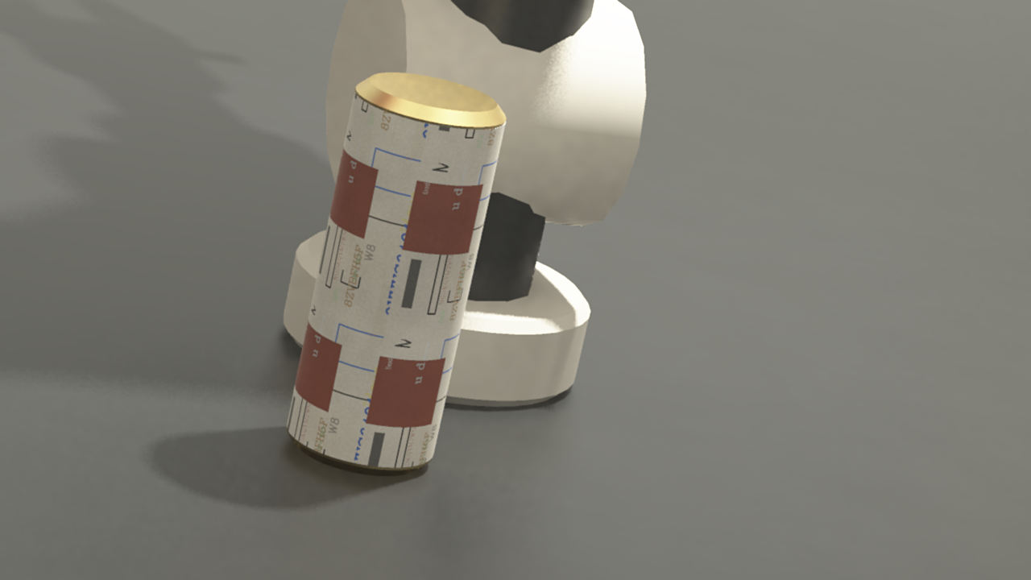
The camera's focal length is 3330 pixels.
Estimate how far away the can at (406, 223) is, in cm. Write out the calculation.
True size ≈ 14.0 cm
Endpoints: (355, 472), (436, 78)
Size in the image = sqrt((436 - 355)^2 + (472 - 78)^2) = 402 px
Distance from the camera = focal length * true size / size in the image = 3330 * 14.0 / 402 = 116.0 cm
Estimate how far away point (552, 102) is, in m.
1.244
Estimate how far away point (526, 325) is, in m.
1.259
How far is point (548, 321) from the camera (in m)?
1.267
